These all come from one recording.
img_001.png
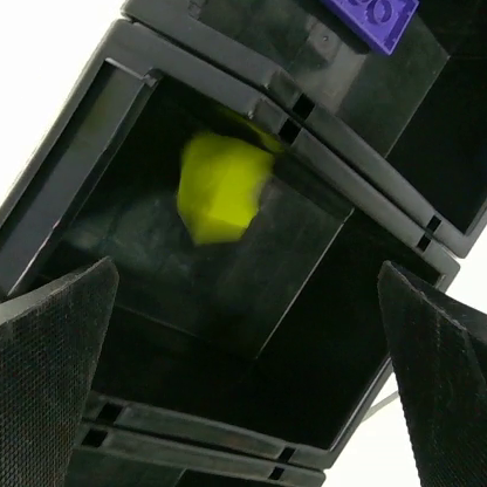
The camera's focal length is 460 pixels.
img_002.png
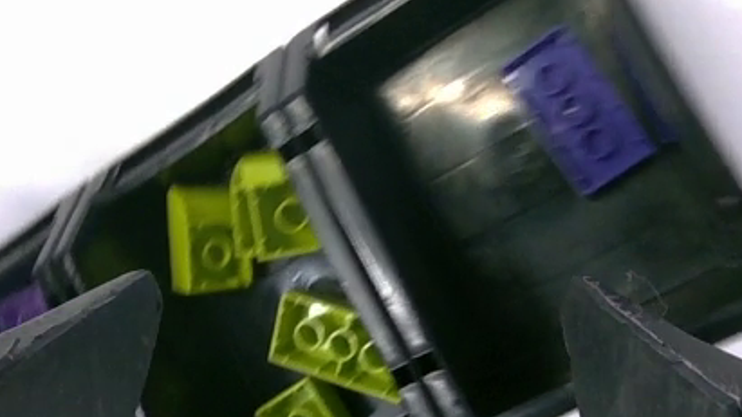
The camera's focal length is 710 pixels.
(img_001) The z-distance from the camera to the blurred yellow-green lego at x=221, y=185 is seven inches.
